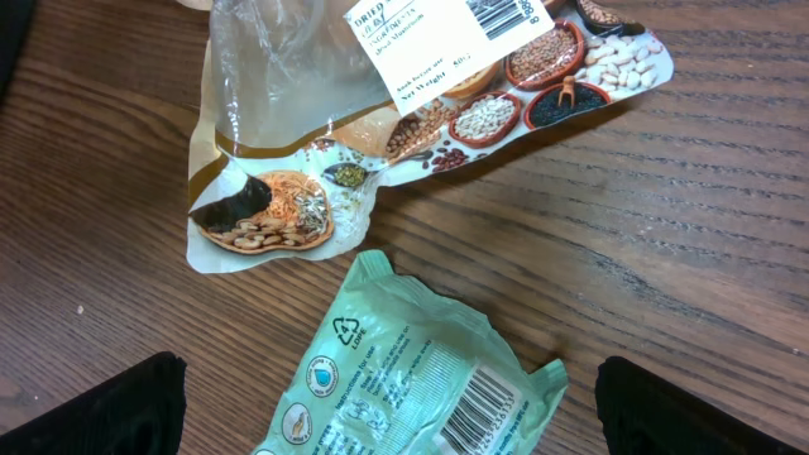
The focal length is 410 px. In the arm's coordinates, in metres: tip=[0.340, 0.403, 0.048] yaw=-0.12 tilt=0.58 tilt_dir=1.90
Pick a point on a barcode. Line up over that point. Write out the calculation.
Barcode: pixel (470, 431)
Where the gripper would land: (429, 348)
Offset right in the picture ≈ 0.013 m
Offset up in the picture ≈ -0.023 m
Picture right, in the arm's axes = (cos(yaw), sin(yaw)) = (cos(-0.12), sin(-0.12)) = (0.993, -0.120)
Picture up, in the arm's axes = (-sin(yaw), cos(yaw)) = (0.120, 0.993)
Move = offset right × picture right + offset up × picture up = 0.013 × (0.993, -0.120) + (-0.023) × (0.120, 0.993) = (0.010, -0.024) m
Target = tip + move = (0.340, 0.403) + (0.010, -0.024) = (0.350, 0.379) m
Distance to move = √(0.010² + (-0.024)²) = 0.026 m
Lined up before the move (within 0.02 m)? 0.026 ≥ 0.02, so no
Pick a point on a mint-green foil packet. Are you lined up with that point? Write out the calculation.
Mint-green foil packet: pixel (413, 386)
Where the gripper would land: (429, 348)
Offset right in the picture ≈ -0.005 m
Offset up in the picture ≈ -0.012 m
Picture right, in the arm's axes = (cos(yaw), sin(yaw)) = (cos(-0.12), sin(-0.12)) = (0.993, -0.120)
Picture up, in the arm's axes = (-sin(yaw), cos(yaw)) = (0.120, 0.993)
Move = offset right × picture right + offset up × picture up = -0.005 × (0.993, -0.120) + (-0.012) × (0.120, 0.993) = (-0.006, -0.011) m
Target = tip + move = (0.340, 0.403) + (-0.006, -0.011) = (0.334, 0.392) m
Distance to move = √((-0.006)² + (-0.011)²) = 0.013 m
Lined up (within 0.02 m)? 0.013 < 0.02, so yes
